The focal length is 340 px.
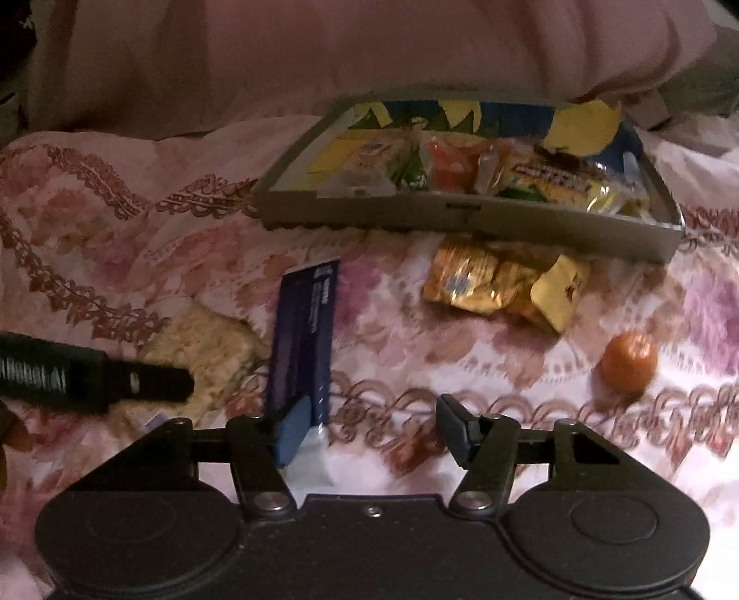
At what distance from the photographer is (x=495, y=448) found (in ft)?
0.253

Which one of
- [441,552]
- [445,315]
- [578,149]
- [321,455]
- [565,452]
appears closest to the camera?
[441,552]

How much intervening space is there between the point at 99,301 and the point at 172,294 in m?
0.129

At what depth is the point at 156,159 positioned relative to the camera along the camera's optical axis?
411 mm

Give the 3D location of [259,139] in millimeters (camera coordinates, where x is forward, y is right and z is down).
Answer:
(400, -152, -241)

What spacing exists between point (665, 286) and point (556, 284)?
3.71 inches

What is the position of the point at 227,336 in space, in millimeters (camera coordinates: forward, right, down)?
(210, -95, 11)

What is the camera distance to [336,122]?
386 millimetres

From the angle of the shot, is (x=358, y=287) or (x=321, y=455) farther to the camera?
(x=358, y=287)

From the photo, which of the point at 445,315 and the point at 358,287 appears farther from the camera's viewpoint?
the point at 358,287

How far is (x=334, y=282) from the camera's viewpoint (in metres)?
0.232

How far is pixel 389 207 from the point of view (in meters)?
0.245

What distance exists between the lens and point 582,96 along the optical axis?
368 millimetres

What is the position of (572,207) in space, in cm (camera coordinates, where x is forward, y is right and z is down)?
(20.3, 13.8, -7.8)

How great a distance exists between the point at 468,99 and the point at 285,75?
1.165ft

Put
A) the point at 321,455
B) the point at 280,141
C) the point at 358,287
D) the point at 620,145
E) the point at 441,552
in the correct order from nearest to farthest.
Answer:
the point at 441,552
the point at 321,455
the point at 358,287
the point at 620,145
the point at 280,141

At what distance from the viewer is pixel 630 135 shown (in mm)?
249

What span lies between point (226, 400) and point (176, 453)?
0.127 meters

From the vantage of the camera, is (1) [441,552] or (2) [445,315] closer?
(1) [441,552]

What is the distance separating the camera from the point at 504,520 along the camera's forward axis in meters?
0.050

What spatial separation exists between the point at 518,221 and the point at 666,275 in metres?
0.121

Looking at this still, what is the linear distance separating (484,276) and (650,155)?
8.88 inches

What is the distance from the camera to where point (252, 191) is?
0.920ft
